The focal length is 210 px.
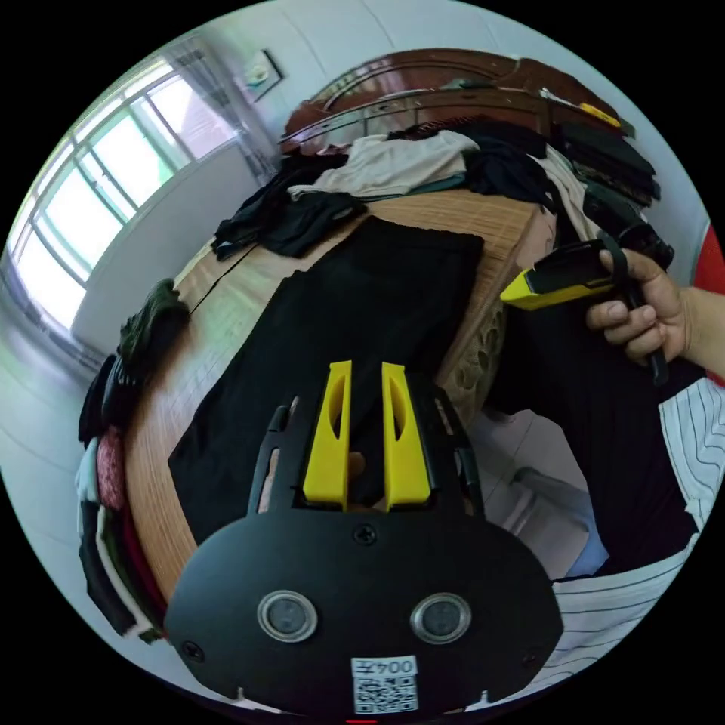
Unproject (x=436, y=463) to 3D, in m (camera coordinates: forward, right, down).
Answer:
(0.070, 0.026, 0.034)

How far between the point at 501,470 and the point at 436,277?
0.714 m

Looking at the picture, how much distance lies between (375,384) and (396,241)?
26.8cm

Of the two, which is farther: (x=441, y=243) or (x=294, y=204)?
(x=294, y=204)

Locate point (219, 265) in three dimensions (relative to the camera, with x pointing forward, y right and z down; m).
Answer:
(0.690, -0.600, -0.428)

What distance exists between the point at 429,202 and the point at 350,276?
1.105ft

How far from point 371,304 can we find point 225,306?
1.492 feet

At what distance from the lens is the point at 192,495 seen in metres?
0.241

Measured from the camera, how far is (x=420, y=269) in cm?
29.4

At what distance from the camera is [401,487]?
0.064 m

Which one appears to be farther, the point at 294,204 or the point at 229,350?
the point at 294,204

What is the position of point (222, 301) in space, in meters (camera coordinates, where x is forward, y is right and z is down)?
(0.523, -0.419, -0.200)

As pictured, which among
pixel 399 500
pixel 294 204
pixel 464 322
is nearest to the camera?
pixel 399 500

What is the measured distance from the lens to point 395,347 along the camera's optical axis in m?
0.252

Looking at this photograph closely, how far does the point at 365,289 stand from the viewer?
0.310 m

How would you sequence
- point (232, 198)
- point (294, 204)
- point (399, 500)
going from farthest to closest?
point (232, 198) > point (294, 204) > point (399, 500)

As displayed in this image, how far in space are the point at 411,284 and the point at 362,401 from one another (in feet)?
0.593

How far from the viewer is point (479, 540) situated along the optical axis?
0.042m

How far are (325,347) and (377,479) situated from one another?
0.178 m

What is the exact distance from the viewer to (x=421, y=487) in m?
0.063

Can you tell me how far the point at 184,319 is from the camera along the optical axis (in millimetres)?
574

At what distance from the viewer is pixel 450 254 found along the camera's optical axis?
0.932ft

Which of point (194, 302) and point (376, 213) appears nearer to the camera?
point (376, 213)
